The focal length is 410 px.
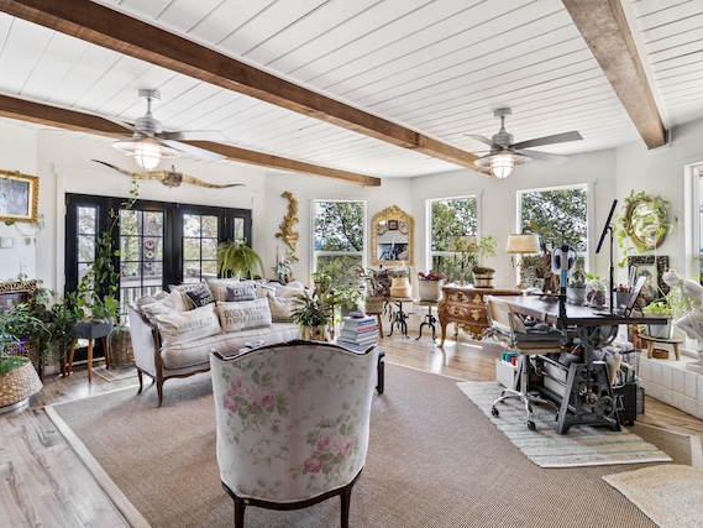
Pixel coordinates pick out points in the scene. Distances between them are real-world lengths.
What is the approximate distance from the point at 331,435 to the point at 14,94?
11.7ft

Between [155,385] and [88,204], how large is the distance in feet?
7.45

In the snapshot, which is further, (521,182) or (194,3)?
(521,182)

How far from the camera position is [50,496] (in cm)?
217

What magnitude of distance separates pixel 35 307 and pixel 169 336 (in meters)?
1.80

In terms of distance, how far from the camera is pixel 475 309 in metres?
4.81

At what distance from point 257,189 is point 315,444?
501 centimetres

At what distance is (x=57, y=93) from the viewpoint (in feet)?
10.5

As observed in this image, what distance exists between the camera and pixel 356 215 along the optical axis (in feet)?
21.6

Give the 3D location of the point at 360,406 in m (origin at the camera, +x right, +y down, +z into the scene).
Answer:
(0.04, 0.63, 1.79)

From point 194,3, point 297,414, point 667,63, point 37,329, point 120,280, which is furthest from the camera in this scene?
point 120,280

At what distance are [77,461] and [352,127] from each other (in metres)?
2.98

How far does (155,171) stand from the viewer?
5179 millimetres

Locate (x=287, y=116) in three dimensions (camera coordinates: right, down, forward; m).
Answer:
(-0.57, -1.33, 3.70)

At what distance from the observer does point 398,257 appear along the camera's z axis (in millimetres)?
6456

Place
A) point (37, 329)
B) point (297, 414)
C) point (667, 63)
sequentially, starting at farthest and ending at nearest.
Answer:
1. point (37, 329)
2. point (667, 63)
3. point (297, 414)

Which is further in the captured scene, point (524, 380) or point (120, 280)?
point (120, 280)

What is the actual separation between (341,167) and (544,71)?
351 centimetres

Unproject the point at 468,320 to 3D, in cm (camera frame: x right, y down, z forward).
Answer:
(143, 69, 486)

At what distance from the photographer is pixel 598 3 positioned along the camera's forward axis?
64.9 inches

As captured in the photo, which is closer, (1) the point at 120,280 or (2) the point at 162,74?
(2) the point at 162,74

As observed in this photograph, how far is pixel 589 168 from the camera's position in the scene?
475 centimetres

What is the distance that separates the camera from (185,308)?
399cm
